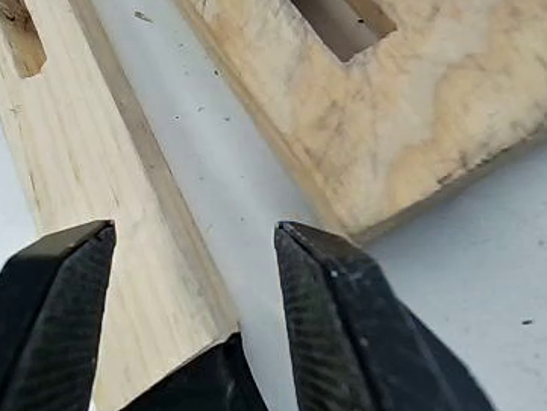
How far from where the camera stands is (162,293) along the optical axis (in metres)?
0.109

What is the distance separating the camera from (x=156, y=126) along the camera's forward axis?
0.139m

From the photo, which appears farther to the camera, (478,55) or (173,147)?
(173,147)

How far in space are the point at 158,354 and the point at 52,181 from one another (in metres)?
0.057

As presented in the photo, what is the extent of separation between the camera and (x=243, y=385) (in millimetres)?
106

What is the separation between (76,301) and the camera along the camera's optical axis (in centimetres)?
7.2

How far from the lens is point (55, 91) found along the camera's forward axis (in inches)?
4.95

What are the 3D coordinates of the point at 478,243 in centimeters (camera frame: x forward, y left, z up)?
(11.5, -4.7, -0.9)

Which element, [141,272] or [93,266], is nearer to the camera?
[93,266]

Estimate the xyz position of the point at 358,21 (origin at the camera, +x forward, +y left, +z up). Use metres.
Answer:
(0.127, -0.022, 0.049)

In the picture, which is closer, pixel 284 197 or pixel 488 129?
pixel 488 129

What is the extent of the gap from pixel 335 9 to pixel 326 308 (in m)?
0.092

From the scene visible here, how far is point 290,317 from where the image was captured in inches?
3.62

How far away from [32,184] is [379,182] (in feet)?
0.306

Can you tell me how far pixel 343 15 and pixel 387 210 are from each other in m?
0.060

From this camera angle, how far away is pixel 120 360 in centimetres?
10.8

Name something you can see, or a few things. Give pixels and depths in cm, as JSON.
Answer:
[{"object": "loose leg", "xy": [84, 144], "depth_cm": 12.1}]

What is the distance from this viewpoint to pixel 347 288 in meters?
0.069
